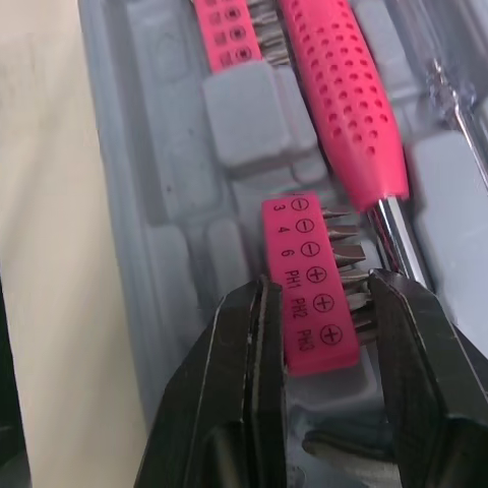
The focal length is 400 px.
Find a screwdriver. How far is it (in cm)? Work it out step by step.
Position in the image: (352, 112)
Opposite edges: (326, 152), (397, 129)
Span in pixels = √((397 - 326)² + (152 - 129)²) = 75 px
Real span ≈ 2.0 cm
Distance = focal length × real span / span in pixels = 400 × 2.0 / 75 = 10.7 cm
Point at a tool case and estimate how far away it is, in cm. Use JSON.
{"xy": [200, 144], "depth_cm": 11.9}
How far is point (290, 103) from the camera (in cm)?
11.4
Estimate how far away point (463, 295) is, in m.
0.092
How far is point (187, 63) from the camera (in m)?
0.126
